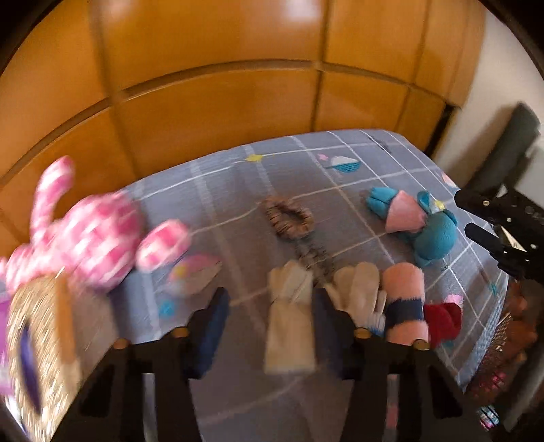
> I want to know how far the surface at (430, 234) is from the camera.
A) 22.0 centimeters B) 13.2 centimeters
A
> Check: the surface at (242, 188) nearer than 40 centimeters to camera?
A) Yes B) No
A
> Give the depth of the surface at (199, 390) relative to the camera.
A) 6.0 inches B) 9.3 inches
A
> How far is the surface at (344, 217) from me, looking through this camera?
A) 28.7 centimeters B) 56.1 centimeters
A
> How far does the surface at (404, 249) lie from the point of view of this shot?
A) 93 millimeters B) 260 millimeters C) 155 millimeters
B
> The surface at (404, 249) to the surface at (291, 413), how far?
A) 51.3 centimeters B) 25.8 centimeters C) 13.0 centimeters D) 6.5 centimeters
B
